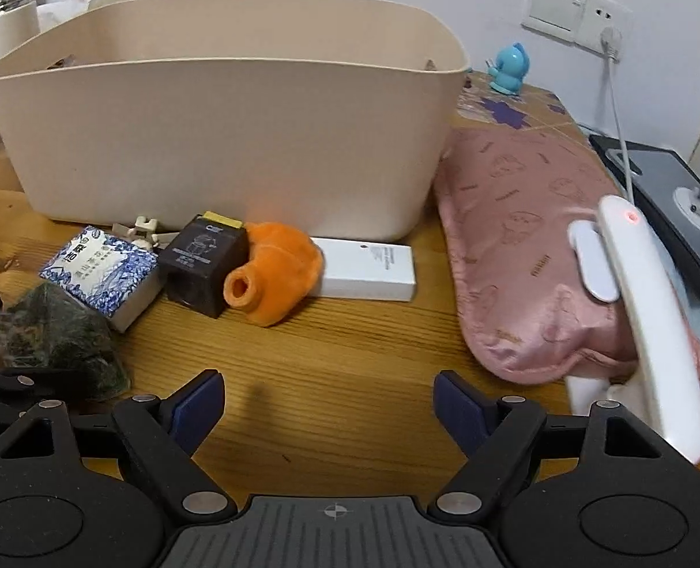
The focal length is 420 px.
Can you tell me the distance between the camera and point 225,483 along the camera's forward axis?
6.22 inches

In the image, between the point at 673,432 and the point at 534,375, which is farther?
the point at 534,375

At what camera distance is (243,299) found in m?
0.20

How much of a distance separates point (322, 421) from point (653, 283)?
0.534ft

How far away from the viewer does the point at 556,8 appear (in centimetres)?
46.2

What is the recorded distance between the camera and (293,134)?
0.625 feet

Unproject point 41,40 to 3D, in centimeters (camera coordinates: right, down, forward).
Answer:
(-22.8, -18.1, 22.0)

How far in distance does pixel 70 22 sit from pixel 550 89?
0.62 metres

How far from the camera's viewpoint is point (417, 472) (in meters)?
0.17

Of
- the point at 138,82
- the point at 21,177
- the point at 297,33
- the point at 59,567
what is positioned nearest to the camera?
the point at 59,567

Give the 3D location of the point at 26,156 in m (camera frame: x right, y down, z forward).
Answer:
(-0.195, -0.077, 0.198)

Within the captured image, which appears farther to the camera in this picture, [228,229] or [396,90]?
[228,229]

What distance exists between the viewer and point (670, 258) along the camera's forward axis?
415 millimetres

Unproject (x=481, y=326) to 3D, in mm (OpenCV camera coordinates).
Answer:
(60, 20, 191)

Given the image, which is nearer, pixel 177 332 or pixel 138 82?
pixel 138 82

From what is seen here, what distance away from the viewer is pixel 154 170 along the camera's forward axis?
0.20 meters

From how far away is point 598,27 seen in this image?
0.47 meters

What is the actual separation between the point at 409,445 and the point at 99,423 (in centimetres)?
13.6

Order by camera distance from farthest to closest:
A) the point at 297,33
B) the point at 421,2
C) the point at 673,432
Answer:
the point at 421,2 > the point at 297,33 > the point at 673,432

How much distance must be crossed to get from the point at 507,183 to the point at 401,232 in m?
0.07

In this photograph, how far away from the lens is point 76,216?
0.772 ft

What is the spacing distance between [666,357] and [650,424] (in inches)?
1.11

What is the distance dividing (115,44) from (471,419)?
1.330 ft
